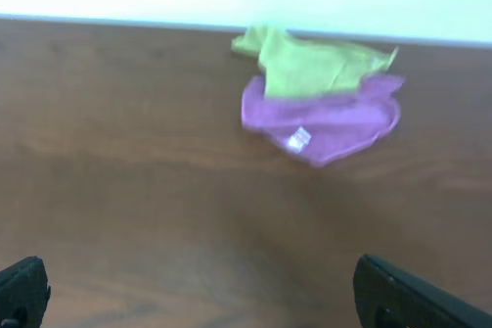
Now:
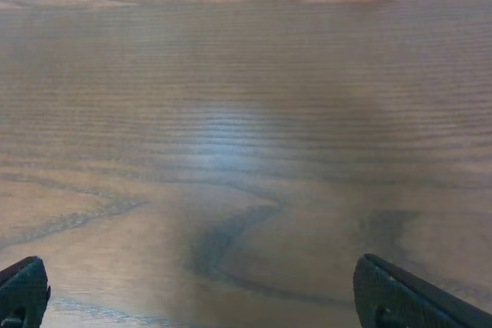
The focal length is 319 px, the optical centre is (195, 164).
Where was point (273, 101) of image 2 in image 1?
[240, 243]
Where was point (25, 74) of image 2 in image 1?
[83, 208]
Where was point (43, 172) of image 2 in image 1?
[94, 281]
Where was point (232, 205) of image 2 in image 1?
[210, 312]
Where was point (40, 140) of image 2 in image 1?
[92, 258]
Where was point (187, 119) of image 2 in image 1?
[186, 251]
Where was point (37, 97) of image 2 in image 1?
[91, 226]
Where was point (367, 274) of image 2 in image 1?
on the gripper
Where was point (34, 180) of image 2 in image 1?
[88, 286]
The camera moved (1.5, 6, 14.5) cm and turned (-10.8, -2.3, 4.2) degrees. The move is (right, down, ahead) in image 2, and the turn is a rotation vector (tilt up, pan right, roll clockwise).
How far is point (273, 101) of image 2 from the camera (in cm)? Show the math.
In image 1: (240, 243)
Lens distortion: small
Without the rotation = (240, 243) rotated by (10.8, 2.3, -4.2) degrees = (255, 178)
Parallax in y = 178 - 101 = 77 px
Pixels from centre = 178 - 164 = 14 px
Depth = (focal length * move down - pixels from centre * move ahead) / parallax = (319 * 6 - 14 * 14.5) / 77 = (1914 - 203) / 77 = 1711 / 77 = 22.2 cm
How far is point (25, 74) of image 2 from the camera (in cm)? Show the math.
In image 1: (83, 208)
Lens distortion: small
Without the rotation = (83, 208) rotated by (10.8, 2.3, -4.2) degrees = (100, 155)
Parallax in y = 155 - 74 = 81 px
Pixels from centre = 155 - 164 = -9 px
Depth = (focal length * move down - pixels from centre * move ahead) / parallax = (319 * 6 - (-9) * 14.5) / 81 = (1914 - (-130.5)) / 81 = 2044.5 / 81 = 25.2 cm
